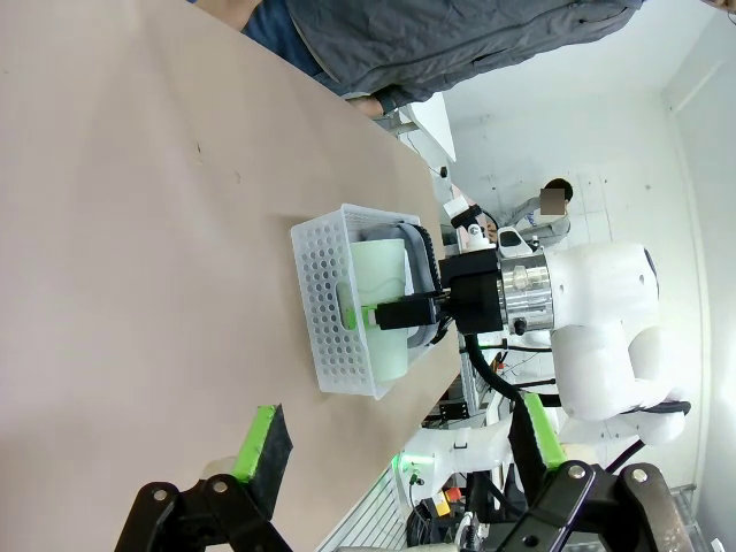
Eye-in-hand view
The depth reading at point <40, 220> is 202 millimeters.
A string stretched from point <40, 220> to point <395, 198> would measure 699 millimeters.
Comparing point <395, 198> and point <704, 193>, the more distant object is point <704, 193>.
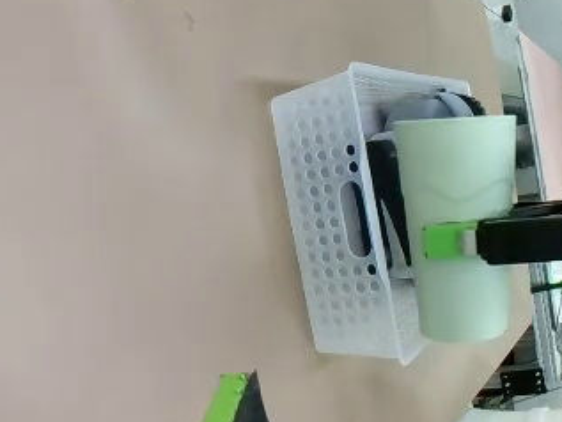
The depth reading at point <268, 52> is 482 millimeters.
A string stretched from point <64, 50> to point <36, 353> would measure 151 millimeters.
